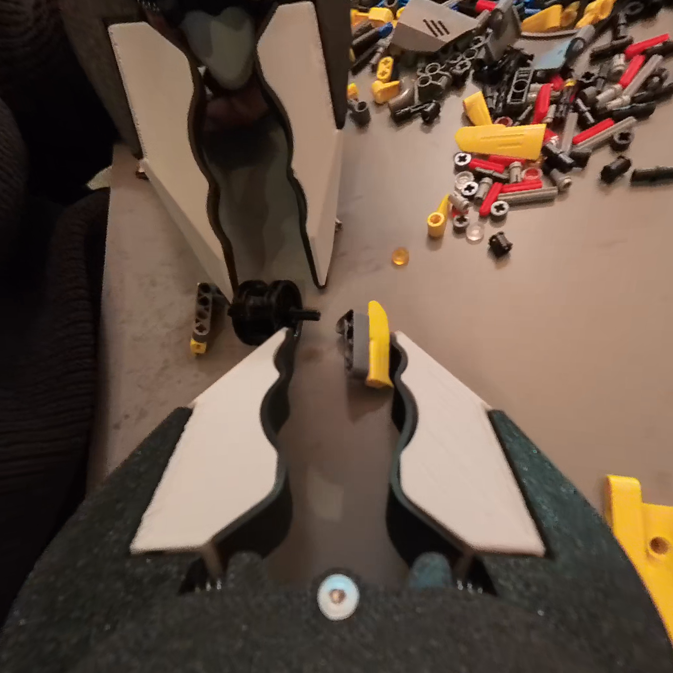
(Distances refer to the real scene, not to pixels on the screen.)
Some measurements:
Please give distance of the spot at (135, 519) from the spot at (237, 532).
The Euclidean distance from the spot at (135, 519) to the spot at (237, 532) measures 1.9 cm.
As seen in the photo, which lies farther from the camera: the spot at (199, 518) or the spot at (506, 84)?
For the spot at (199, 518) versus the spot at (506, 84), the deeper object is the spot at (506, 84).
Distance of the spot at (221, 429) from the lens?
From the lens, the spot at (221, 429) is about 8.5 cm away.
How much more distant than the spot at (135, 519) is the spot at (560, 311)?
Depth-wise, the spot at (560, 311) exceeds the spot at (135, 519) by 7.9 cm.
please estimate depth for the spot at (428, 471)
From the lens, the spot at (428, 471) is about 7.3 cm away.
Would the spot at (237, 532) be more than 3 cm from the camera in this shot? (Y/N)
Y
